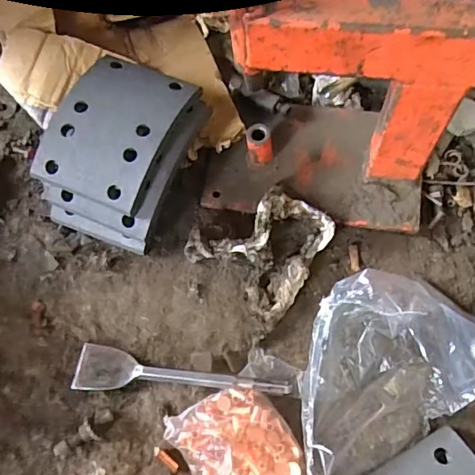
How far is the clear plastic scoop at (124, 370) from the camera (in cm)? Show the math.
Edges: (72, 381), (293, 385)
Physical size: about 23.6 cm
Apparent size = sqrt((293 - 72)^2 + (385 - 381)^2) = 221 px
Focal length: about 490 px
Distance from the camera = focal length * physical size / apparent size = 490 * 23.6 / 221 = 52.3 cm
